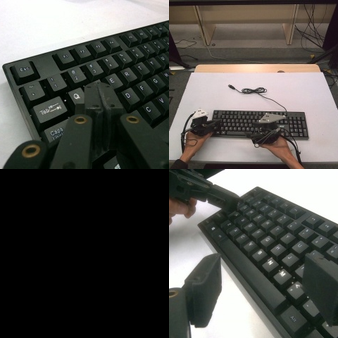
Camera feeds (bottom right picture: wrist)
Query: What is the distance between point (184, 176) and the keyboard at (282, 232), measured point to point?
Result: That's roughly 142 mm.
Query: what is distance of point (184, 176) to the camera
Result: I'd estimate 189 mm.
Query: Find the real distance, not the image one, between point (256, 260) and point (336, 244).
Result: I get 84 mm.
